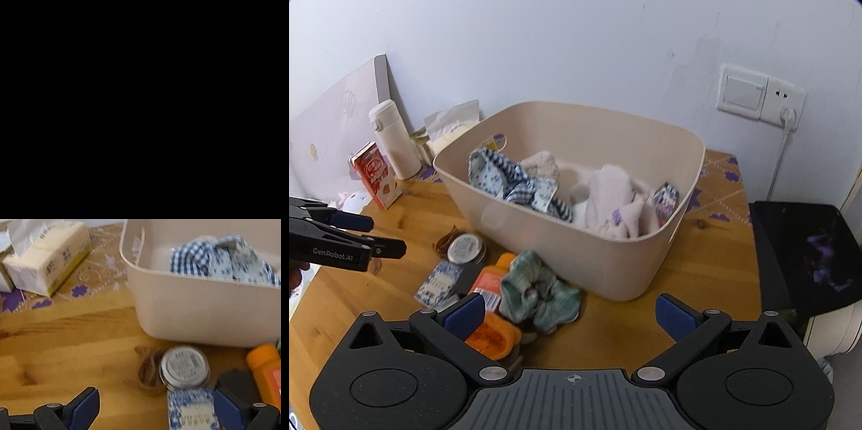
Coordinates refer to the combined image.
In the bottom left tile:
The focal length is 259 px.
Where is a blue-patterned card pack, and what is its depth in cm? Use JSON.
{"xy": [192, 423], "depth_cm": 22.5}
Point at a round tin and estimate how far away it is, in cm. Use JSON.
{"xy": [185, 369], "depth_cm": 26.1}
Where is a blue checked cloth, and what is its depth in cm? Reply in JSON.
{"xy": [222, 261], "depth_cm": 22.2}
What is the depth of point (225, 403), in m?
0.122
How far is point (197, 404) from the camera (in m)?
0.236
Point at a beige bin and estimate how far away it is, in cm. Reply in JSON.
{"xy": [243, 316], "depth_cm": 22.6}
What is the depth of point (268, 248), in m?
0.375
